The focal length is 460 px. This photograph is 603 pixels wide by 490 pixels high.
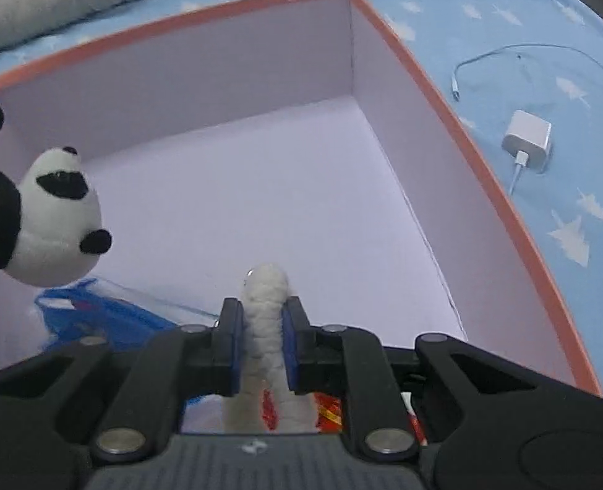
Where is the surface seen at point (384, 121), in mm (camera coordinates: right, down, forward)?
(65, -93, 338)

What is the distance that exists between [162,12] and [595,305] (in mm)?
557

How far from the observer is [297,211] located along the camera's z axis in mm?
343

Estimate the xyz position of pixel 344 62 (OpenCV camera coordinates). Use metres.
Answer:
(0.039, -0.155, 0.370)

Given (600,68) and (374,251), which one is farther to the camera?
(600,68)

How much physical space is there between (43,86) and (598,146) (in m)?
0.497

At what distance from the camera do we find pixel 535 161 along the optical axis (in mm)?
354

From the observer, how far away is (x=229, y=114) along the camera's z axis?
391mm

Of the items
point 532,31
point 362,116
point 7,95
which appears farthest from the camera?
point 532,31

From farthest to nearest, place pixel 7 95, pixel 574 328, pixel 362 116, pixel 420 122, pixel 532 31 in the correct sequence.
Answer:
1. pixel 532 31
2. pixel 362 116
3. pixel 7 95
4. pixel 420 122
5. pixel 574 328

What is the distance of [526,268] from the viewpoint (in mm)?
188

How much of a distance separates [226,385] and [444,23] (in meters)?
0.499

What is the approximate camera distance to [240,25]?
322 millimetres

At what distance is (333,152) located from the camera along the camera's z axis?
0.370 metres

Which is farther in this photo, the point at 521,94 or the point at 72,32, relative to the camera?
the point at 72,32

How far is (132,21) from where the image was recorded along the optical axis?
495mm

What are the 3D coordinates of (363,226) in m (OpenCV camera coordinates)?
(0.045, -0.013, 0.332)

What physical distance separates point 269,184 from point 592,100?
1.156 ft

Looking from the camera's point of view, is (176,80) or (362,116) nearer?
(176,80)

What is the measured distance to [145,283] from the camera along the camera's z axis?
320 mm

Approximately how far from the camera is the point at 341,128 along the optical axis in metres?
0.383

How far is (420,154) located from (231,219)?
0.487 feet

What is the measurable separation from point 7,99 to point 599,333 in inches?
19.24
